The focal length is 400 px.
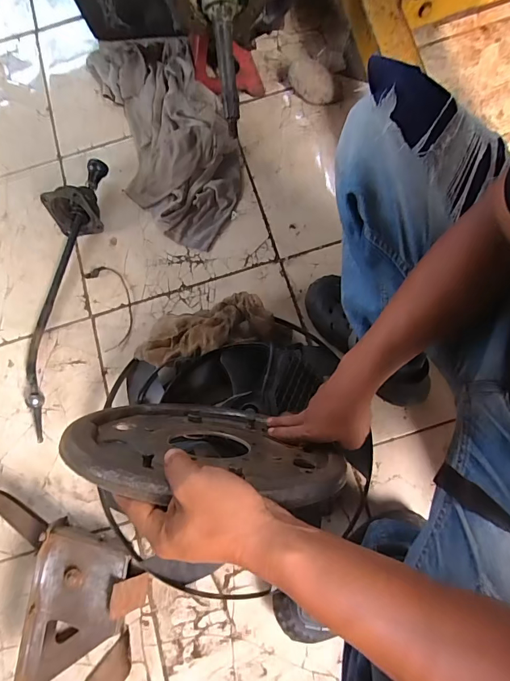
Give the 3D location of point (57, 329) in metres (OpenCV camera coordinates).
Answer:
(-0.400, -0.021, 0.803)

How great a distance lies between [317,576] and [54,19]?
1.35 metres

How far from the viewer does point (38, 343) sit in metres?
0.78

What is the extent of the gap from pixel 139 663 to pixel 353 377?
2.038 feet

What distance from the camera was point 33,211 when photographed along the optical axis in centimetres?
87.6

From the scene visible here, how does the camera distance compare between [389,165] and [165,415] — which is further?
[165,415]

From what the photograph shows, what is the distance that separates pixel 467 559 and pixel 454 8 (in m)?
0.87

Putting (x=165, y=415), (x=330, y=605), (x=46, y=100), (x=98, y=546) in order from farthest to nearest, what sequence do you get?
(x=46, y=100)
(x=98, y=546)
(x=165, y=415)
(x=330, y=605)

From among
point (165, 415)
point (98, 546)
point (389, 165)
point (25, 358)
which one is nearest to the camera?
point (389, 165)

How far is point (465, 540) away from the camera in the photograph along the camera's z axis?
34.0 cm

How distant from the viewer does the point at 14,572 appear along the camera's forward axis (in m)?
0.70

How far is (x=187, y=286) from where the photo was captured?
817 mm

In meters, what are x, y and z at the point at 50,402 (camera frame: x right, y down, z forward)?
(-0.399, 0.121, 0.775)

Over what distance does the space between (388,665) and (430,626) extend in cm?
3.5

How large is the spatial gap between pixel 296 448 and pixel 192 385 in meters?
0.32

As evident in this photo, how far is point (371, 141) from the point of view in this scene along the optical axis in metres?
0.41

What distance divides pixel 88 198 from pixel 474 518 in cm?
82.7

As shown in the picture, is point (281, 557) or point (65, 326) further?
point (65, 326)

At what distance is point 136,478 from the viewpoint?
0.31m

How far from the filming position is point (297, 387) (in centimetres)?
62.6

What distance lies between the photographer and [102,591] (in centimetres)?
63.4

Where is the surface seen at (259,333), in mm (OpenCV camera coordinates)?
(9, -12, 725)

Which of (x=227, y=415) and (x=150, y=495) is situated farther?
(x=227, y=415)
